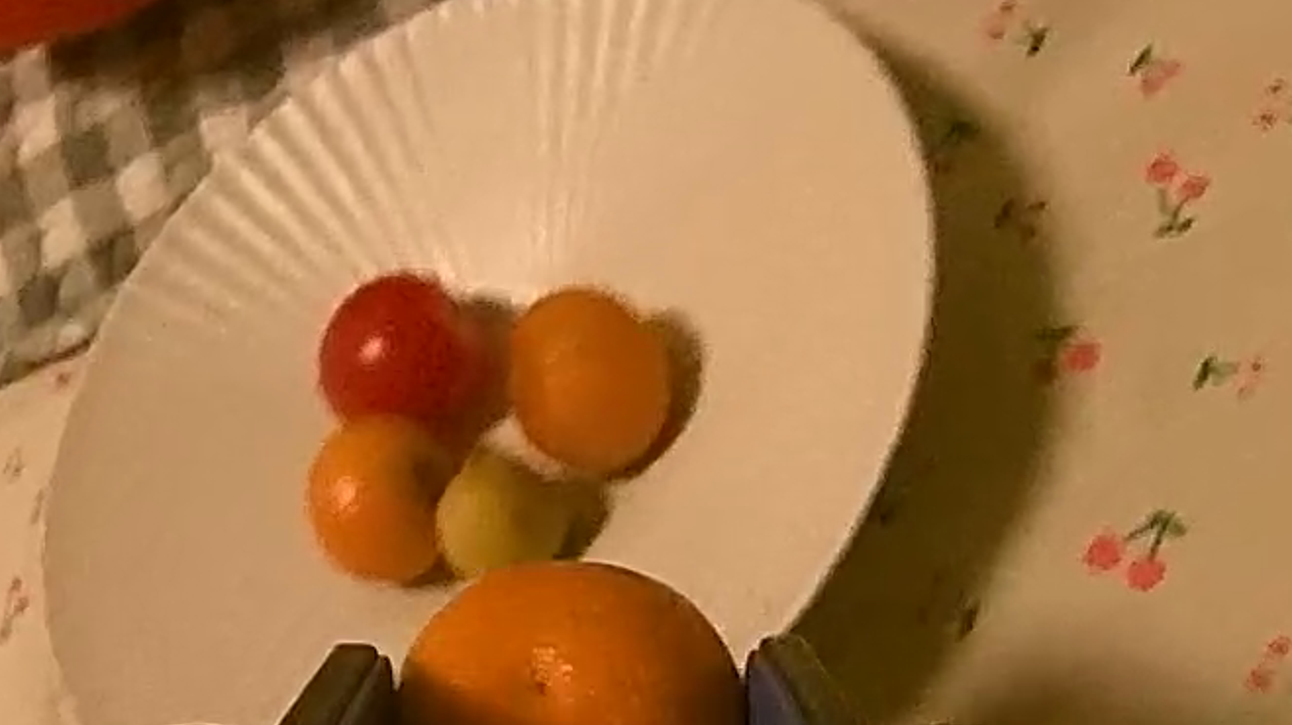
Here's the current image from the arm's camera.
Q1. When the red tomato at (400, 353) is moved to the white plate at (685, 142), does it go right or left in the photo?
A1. right

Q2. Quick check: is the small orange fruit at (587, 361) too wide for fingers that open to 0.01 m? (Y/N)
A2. Y

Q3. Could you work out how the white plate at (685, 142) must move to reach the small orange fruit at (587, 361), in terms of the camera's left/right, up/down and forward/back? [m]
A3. 0.021 to the left, 0.046 down and 0.033 back

